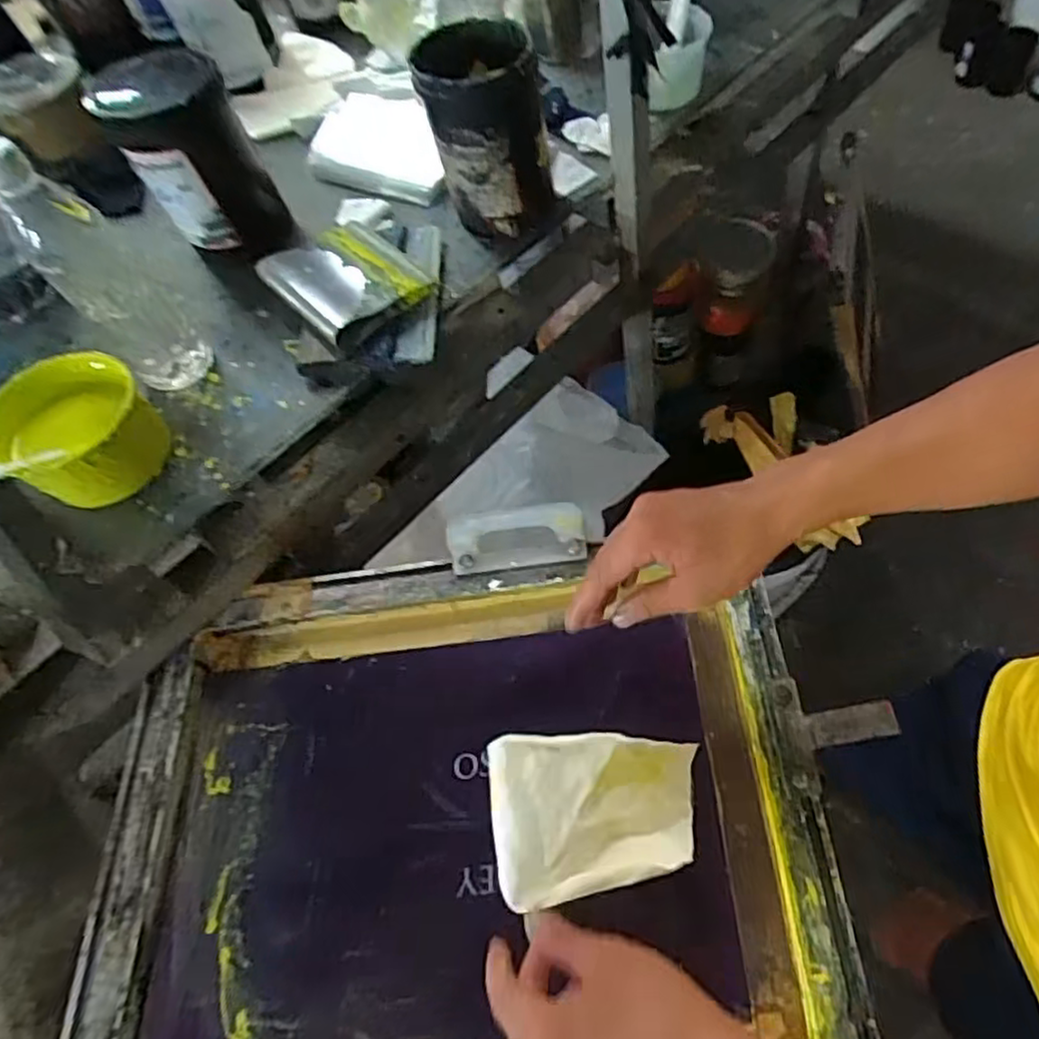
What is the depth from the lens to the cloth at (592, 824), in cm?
49.1
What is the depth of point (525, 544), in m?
0.591
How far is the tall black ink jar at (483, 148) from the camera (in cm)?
62.6
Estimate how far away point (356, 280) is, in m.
0.601
